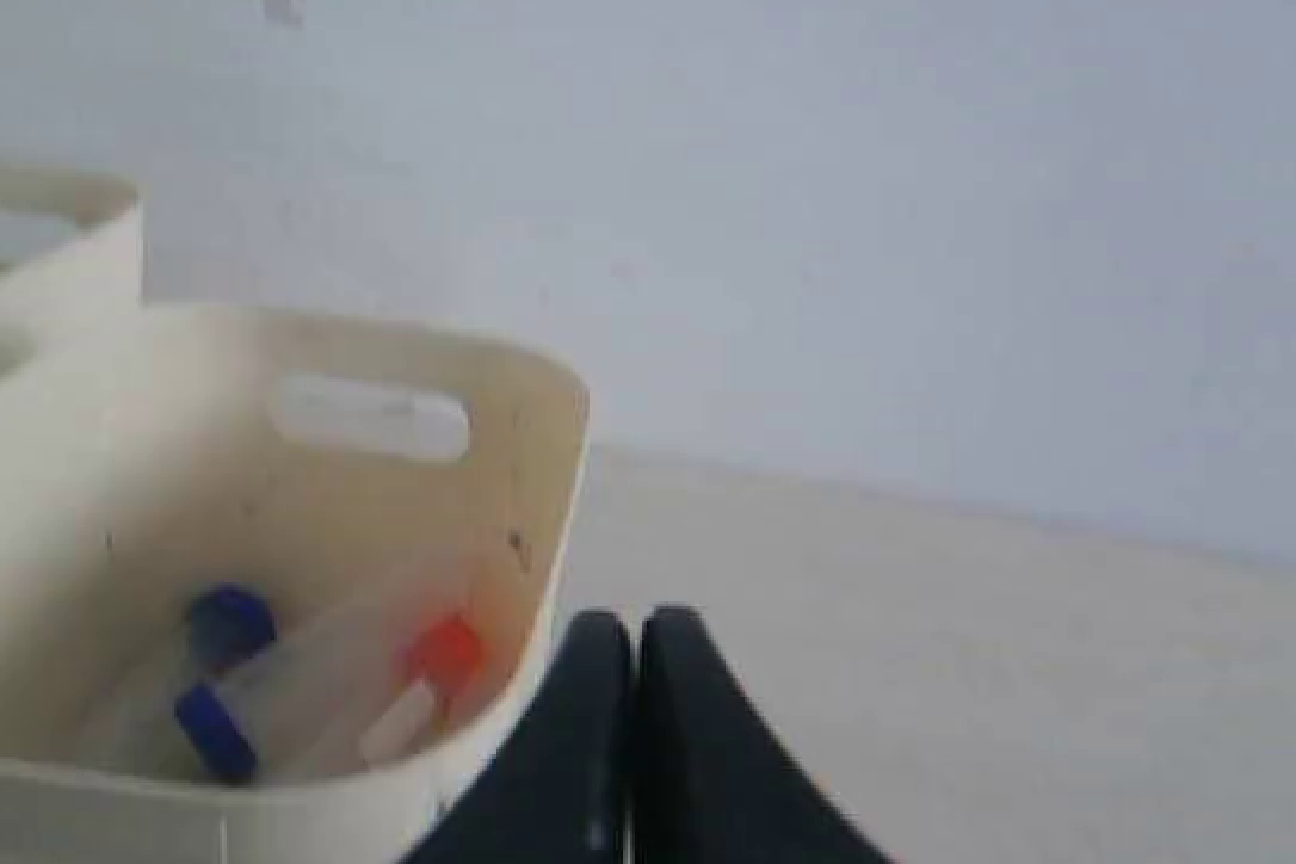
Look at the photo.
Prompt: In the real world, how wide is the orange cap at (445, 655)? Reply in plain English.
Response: Close to 0.025 metres.

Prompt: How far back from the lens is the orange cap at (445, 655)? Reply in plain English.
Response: 0.483 metres, roughly.

